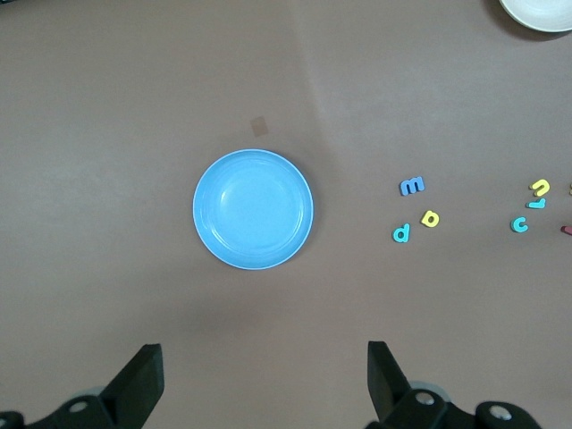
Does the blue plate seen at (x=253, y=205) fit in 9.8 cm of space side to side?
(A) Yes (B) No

(B) No

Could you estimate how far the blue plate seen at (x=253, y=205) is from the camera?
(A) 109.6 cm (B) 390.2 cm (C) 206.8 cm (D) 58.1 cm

(D) 58.1 cm

